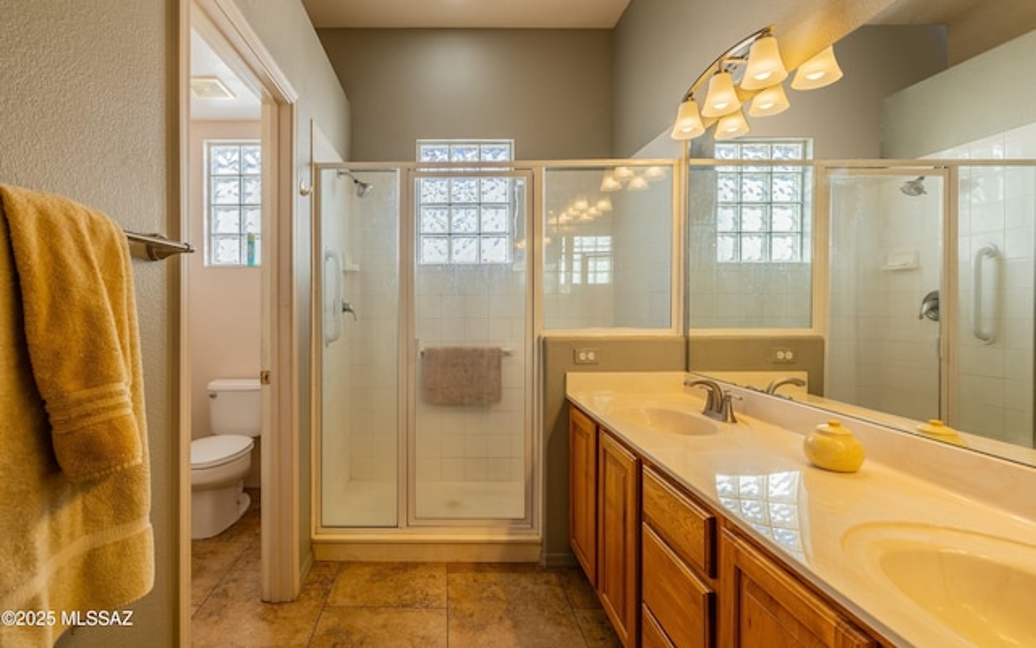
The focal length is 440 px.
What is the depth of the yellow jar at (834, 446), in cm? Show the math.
Opposite edges: (803, 449), (863, 449)
True size: about 14.6 cm
Apparent size = 863 - 803 = 60 px
Distance from the camera = focal length * true size / apparent size = 440 * 14.6 / 60 = 107.1 cm
